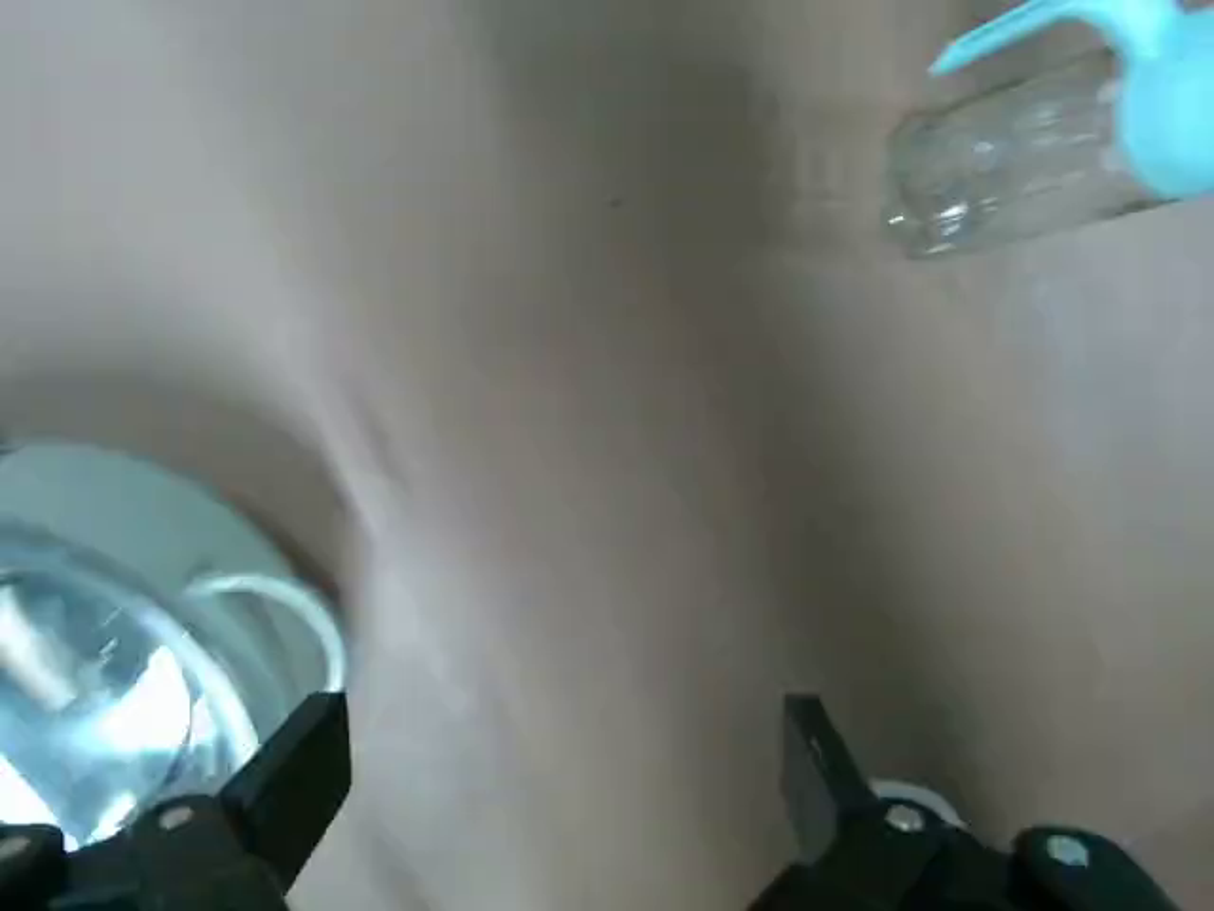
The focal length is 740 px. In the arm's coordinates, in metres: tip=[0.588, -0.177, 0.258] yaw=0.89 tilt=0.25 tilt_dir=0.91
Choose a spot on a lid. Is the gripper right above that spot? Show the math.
Lid: at (1161, 42)
Going straight down, the gripper lands at: (489, 503)
Gap right in the picture ~ 0.229 m
Gap up in the picture ~ 0.186 m
Picture right, in the arm's axes = (cos(yaw), sin(yaw)) = (cos(0.89), sin(0.89)) = (0.629, 0.777)
Picture up, in the arm's axes = (-sin(yaw), cos(yaw)) = (-0.777, 0.629)
Move = gap right * picture right + gap up * picture up = 0.229 * (0.629, 0.777) + 0.186 * (-0.777, 0.629) = (0.000, 0.295) m
Target = tip + move = (0.588, -0.177) + (0.000, 0.295) = (0.588, 0.118) m
Length of the move = sqrt(0.000**2 + 0.295**2) = 0.295 m
Lined up (within 0.02 m)? 0.295 >= 0.02, so no
